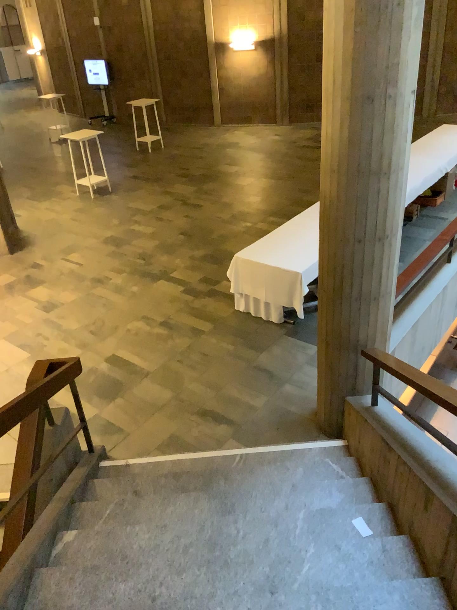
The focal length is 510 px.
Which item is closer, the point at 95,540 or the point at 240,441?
the point at 95,540

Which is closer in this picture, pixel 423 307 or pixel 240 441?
pixel 240 441

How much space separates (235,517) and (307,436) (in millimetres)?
1336

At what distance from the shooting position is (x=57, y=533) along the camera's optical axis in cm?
297

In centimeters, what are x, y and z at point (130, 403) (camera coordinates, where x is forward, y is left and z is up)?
(477, 91, -98)

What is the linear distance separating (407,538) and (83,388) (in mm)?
3354

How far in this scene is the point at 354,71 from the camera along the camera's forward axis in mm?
2736

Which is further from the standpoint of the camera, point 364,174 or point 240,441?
point 240,441

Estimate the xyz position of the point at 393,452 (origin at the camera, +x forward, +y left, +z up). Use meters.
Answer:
(2.81, -0.91, -0.85)

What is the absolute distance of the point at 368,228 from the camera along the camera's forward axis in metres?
3.18

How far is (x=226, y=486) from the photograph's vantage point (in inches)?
132

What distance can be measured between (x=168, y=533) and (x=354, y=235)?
210 centimetres

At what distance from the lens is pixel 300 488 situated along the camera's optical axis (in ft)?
10.7

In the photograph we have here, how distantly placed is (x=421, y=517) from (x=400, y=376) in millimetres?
716

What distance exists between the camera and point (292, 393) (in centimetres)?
473

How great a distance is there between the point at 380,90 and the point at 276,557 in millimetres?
2510

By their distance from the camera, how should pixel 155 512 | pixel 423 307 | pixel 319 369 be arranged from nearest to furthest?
pixel 155 512 → pixel 319 369 → pixel 423 307

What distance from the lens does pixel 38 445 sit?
10.2 ft

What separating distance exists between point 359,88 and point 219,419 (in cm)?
289

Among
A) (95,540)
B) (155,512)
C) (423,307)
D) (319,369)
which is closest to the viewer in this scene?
(95,540)

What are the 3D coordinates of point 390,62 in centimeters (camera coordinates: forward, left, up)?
(270, -87, 126)

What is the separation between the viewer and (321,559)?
8.16 feet

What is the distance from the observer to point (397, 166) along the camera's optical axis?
3023 mm
